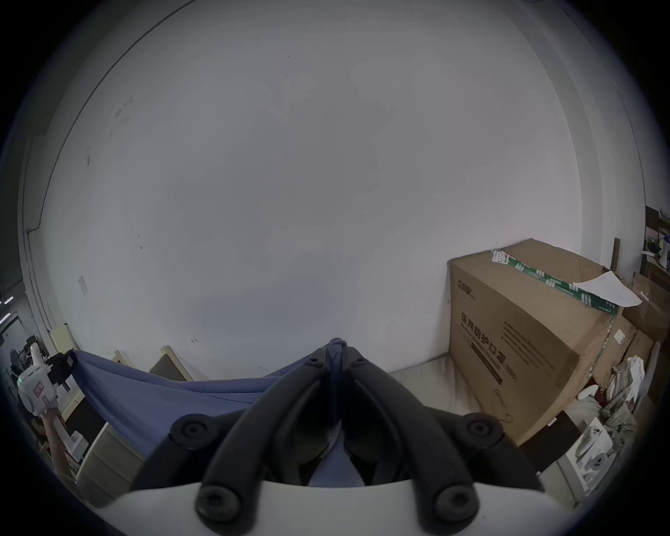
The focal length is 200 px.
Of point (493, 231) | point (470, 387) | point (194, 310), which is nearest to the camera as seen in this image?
point (470, 387)

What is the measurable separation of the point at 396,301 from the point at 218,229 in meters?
0.750

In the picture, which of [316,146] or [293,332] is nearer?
[316,146]

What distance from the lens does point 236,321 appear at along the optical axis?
78.3 centimetres

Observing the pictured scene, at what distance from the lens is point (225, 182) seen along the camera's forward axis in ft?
1.997

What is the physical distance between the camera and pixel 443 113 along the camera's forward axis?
0.528 meters

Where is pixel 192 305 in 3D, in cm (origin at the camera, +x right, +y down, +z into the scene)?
(-65.9, 17.1, 75.8)

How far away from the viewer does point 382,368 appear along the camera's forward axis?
0.874 m

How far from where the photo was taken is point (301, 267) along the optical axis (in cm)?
71.3

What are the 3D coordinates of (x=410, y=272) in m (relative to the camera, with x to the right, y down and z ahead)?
(0.290, 0.015, 0.727)

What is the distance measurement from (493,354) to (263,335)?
0.893m

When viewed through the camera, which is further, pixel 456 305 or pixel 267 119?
pixel 456 305

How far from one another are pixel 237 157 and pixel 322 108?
34.6 centimetres

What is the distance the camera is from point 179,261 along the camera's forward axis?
2.276 ft

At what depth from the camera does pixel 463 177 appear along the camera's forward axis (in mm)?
611

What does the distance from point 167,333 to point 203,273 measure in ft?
1.763

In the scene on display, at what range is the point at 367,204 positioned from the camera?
0.649 meters

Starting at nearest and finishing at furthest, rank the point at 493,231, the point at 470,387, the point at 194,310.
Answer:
1. the point at 470,387
2. the point at 493,231
3. the point at 194,310

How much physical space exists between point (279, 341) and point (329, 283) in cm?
35.6

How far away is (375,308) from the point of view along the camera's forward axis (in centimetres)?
77.2

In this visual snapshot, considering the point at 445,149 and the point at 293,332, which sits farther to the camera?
the point at 293,332

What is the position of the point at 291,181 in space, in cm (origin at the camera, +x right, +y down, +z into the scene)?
(-14.6, -29.2, 62.0)

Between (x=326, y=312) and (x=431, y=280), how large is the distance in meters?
0.444
